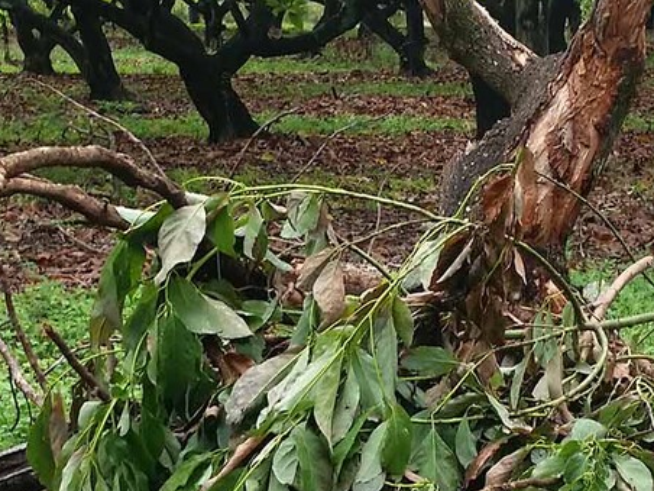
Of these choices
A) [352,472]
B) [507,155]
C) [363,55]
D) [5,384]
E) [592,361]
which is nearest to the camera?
[352,472]

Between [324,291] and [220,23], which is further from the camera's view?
[220,23]

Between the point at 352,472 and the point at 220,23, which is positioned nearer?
the point at 352,472

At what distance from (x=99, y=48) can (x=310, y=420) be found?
18316 millimetres

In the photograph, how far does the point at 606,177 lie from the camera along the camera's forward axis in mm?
12164

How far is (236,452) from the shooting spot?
10.3 ft

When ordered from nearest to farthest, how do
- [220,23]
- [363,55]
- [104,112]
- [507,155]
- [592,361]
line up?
[592,361]
[507,155]
[104,112]
[220,23]
[363,55]

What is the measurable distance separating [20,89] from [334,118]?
706 centimetres

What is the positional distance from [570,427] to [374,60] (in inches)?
1067

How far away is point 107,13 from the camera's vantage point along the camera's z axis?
645 inches

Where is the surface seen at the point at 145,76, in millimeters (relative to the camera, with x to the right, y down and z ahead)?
(-3663, -3420, 27017)

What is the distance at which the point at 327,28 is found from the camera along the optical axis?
52.5 feet

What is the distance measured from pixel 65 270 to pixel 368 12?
8693 millimetres

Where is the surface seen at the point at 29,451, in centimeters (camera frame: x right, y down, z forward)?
(-80, 55, 359)

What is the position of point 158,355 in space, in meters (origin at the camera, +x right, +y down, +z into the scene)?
(-0.43, 0.28, 3.39)

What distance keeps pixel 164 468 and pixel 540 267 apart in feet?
4.24

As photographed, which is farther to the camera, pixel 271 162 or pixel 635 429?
pixel 271 162

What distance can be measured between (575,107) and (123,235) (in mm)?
1755

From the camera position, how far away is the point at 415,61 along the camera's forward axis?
26.0 meters

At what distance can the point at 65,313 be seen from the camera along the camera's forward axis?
7.30 metres

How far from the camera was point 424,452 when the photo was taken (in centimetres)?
325

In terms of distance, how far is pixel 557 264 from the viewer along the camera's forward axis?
4323 millimetres

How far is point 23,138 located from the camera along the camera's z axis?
51.2 feet
